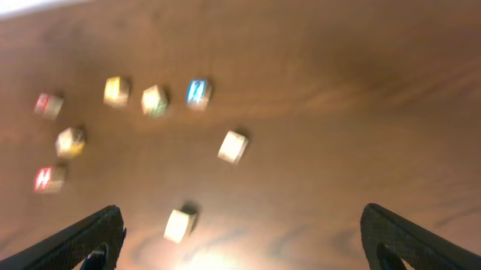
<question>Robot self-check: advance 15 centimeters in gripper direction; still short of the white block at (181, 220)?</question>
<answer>Yes</answer>
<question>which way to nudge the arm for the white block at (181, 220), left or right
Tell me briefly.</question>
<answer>To grasp the white block at (181, 220), the jaws have to slide left.</answer>
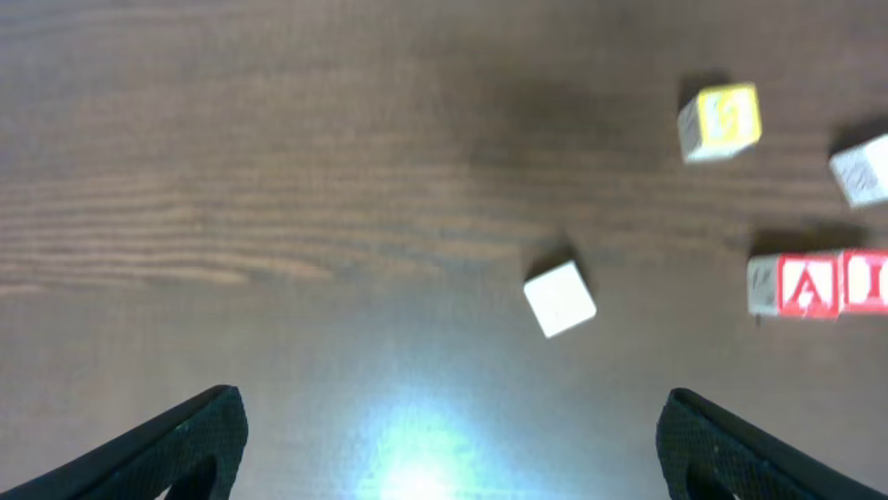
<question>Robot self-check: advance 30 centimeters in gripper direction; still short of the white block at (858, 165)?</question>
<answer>No</answer>
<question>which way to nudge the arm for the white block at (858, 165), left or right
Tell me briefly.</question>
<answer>To grasp the white block at (858, 165), the jaws have to slide right.</answer>
